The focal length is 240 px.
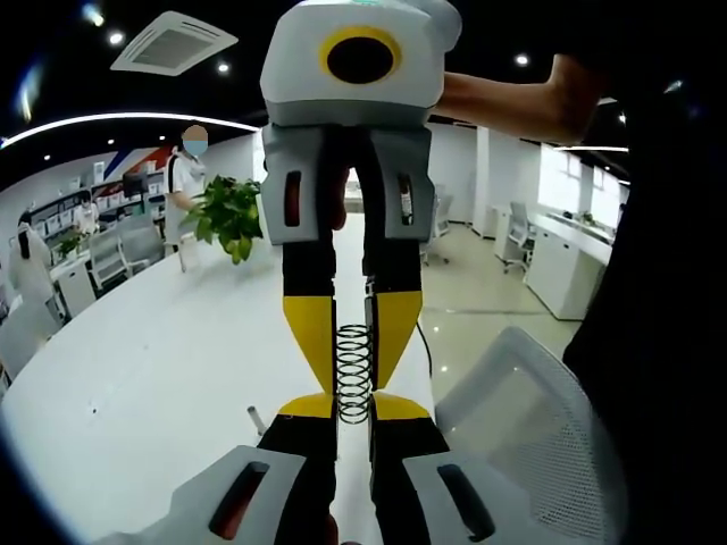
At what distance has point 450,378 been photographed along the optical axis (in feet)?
4.27

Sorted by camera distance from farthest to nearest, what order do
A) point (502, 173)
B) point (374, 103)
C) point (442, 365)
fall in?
point (502, 173)
point (442, 365)
point (374, 103)

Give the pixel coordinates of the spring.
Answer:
(353, 372)

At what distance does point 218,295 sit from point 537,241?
9.256 feet

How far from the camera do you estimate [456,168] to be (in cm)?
455.0

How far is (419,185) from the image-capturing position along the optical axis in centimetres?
10.2

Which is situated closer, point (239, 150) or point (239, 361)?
point (239, 361)

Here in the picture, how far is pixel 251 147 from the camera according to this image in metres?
4.85

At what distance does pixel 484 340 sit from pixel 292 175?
1.86 m

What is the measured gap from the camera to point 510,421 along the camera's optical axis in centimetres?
20.4

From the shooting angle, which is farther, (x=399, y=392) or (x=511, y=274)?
(x=511, y=274)

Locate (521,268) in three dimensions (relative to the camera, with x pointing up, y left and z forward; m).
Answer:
(0.213, -2.313, 2.794)

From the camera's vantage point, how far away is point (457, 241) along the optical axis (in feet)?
13.13

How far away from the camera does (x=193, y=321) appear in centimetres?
48.7

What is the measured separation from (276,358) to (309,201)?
37.4 centimetres

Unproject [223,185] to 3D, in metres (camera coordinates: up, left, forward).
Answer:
(0.308, 0.421, 0.625)

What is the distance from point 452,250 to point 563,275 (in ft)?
6.56

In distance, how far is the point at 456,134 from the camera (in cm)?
424.6
